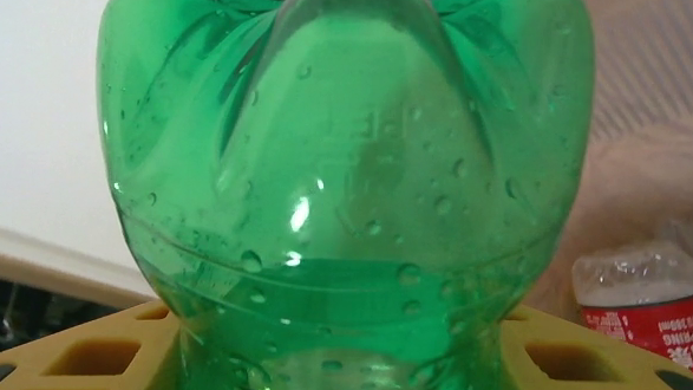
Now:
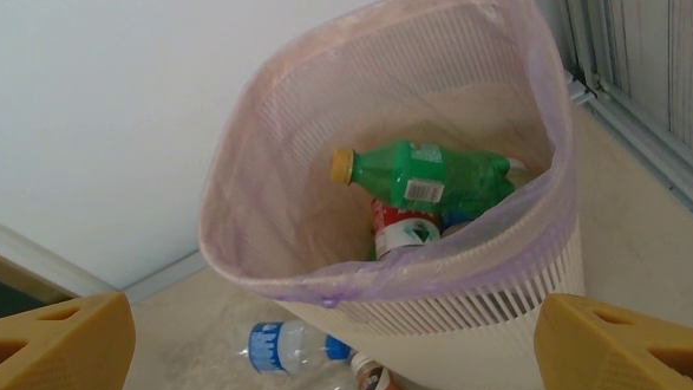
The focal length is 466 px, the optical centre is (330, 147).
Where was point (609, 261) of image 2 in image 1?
out of view
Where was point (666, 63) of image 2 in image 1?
out of view
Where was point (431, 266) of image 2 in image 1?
moved
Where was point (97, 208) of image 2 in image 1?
hidden
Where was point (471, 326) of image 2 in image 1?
out of view
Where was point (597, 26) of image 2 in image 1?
out of view
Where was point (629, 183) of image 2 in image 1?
out of view
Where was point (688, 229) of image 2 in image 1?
out of view
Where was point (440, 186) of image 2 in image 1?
out of view
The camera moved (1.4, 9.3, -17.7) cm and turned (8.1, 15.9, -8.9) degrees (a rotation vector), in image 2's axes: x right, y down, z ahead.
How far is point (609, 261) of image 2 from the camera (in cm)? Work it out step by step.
Same point in image 1: out of view, so can't triangulate
Depth by eye: about 46.4 cm
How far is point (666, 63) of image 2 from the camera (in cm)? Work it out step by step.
Same point in image 1: out of view, so can't triangulate
Depth by eye: about 49.8 cm
